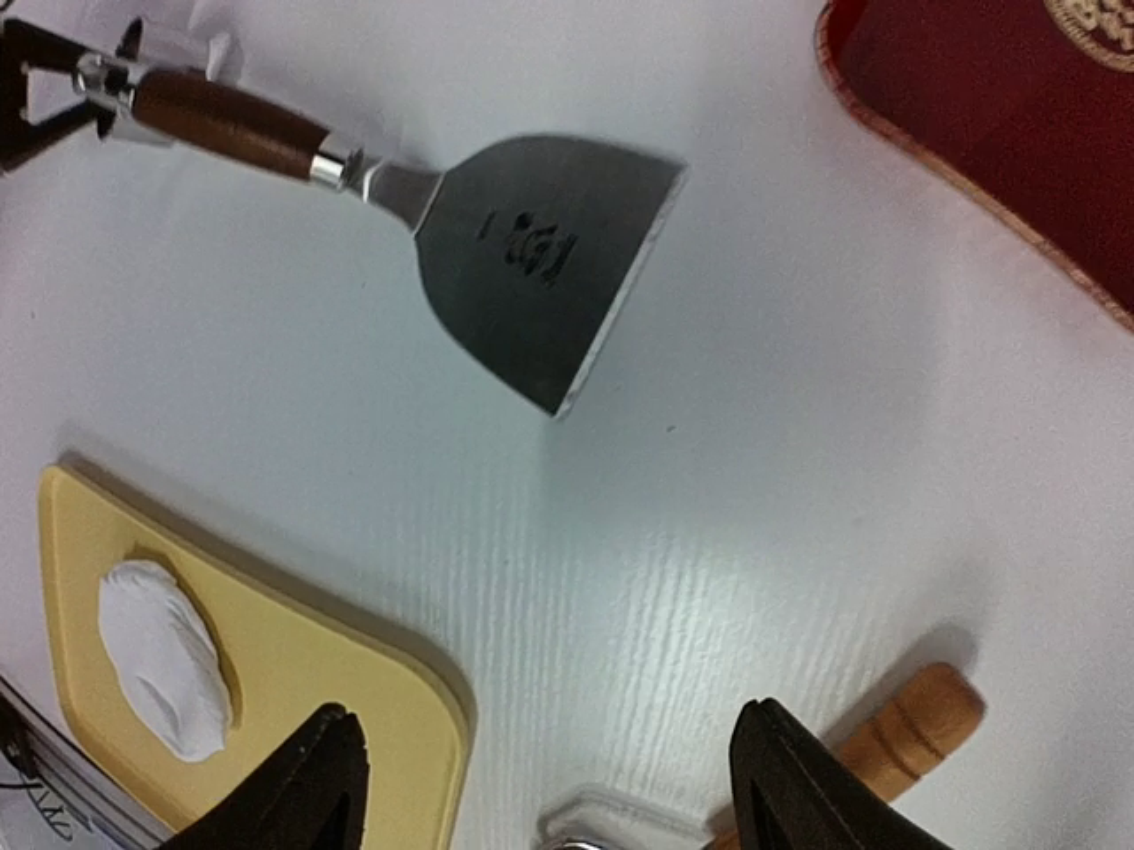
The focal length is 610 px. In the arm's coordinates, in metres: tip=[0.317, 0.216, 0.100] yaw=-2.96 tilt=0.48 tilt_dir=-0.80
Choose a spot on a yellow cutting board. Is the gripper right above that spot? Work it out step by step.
Yellow cutting board: at (293, 659)
Spot straight below the gripper: (650, 564)
Gap right in the image ≈ -0.153 m
Gap up in the image ≈ -0.060 m
Image right, in the arm's axes = (cos(yaw), sin(yaw)) = (cos(-2.96), sin(-2.96)) = (-0.984, -0.181)
Image up, in the arm's axes = (-sin(yaw), cos(yaw)) = (0.181, -0.984)
Move = gap right · image right + gap up · image up = -0.153 · (-0.984, -0.181) + (-0.060) · (0.181, -0.984) = (0.140, 0.087) m
New position = tip + move = (0.317, 0.216) + (0.140, 0.087) = (0.457, 0.303) m
Distance to move = √(0.140² + 0.087²) = 0.165 m
Lined up (within 0.02 m)? 0.165 ≥ 0.02, so no
